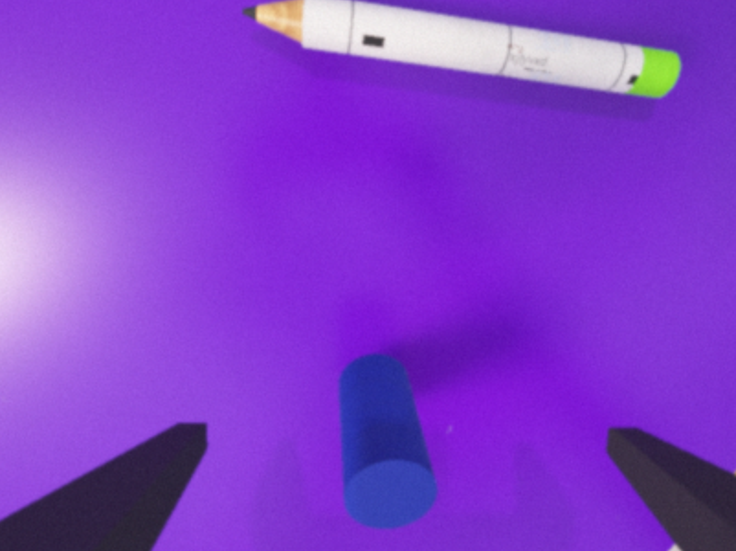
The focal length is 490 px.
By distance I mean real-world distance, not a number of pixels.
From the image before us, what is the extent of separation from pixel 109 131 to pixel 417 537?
249mm

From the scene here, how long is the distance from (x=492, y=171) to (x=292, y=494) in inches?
7.29

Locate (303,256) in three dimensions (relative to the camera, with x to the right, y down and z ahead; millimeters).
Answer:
(-26, -8, 196)

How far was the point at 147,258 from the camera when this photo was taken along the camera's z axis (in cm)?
19.1

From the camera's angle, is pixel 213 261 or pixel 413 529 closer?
pixel 213 261

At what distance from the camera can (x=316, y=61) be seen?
0.549 ft

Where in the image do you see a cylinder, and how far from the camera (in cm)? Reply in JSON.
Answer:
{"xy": [382, 445], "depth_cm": 16.7}

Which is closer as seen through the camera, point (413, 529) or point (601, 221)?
point (601, 221)

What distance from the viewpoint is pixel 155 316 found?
0.20m

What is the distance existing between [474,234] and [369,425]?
8.6cm

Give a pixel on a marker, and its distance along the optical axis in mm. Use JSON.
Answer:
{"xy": [468, 44], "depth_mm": 155}

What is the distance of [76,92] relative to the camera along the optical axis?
0.17 meters

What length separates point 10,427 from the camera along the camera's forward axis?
0.22m

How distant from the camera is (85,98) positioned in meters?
0.17

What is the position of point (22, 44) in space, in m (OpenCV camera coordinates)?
(-0.110, -0.073, 0.159)

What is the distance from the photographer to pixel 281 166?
0.18 metres

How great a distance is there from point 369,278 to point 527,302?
0.07m

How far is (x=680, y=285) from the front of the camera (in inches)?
8.54

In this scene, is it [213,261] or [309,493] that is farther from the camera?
[309,493]
